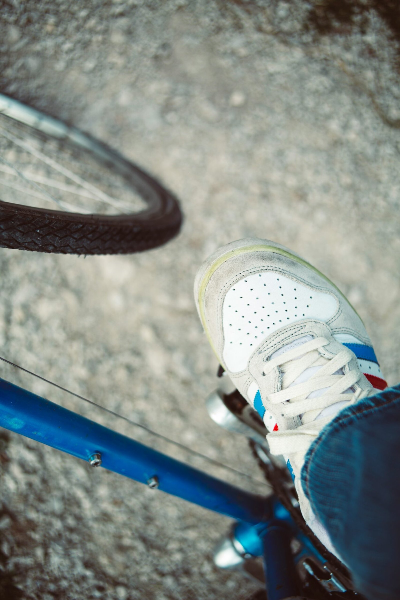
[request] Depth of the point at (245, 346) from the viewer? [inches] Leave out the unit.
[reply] 12.8
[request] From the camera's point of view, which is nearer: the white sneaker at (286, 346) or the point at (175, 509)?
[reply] white sneaker at (286, 346)
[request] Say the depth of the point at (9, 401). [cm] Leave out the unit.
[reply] 25.1
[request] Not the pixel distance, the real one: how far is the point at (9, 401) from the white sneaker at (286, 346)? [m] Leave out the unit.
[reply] 0.185
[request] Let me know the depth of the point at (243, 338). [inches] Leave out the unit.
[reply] 12.9
